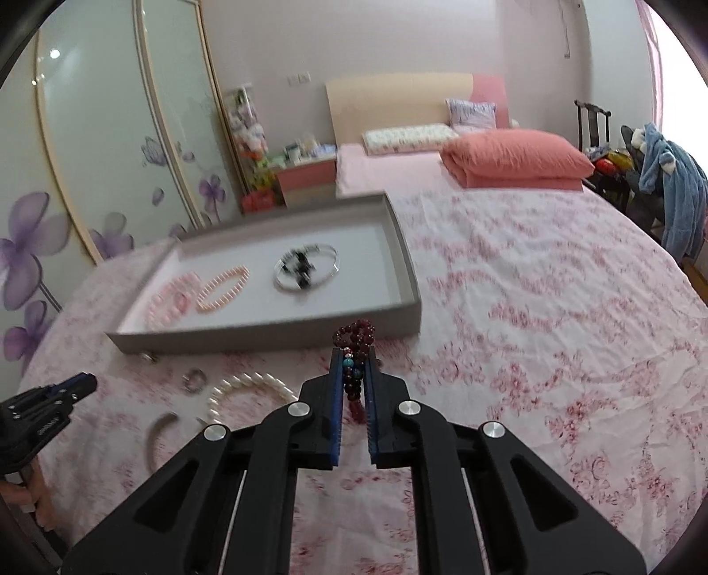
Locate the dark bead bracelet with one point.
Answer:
(354,350)

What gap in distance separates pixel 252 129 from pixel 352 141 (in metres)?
0.789

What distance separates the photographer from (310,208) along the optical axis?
13.62 inches

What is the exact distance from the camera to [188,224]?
1.414 meters

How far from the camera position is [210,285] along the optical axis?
0.291 meters

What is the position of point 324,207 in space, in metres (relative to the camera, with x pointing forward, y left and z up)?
(0.345, 0.038, 0.103)

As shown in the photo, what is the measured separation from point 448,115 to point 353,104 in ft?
2.501

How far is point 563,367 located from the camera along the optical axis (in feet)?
0.485

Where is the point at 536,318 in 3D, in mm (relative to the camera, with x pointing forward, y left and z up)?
(186, -149, -25)

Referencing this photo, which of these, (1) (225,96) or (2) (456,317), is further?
(1) (225,96)

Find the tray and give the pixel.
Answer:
(409, 283)

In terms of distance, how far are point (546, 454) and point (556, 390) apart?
4.7cm

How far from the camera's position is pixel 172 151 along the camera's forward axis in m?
1.177

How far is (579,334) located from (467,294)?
109 mm

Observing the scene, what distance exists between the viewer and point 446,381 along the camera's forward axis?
0.165 metres

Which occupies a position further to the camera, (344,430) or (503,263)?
(503,263)

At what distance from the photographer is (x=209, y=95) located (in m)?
1.514

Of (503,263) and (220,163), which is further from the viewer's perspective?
(220,163)

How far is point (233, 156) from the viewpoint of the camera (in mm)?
1956
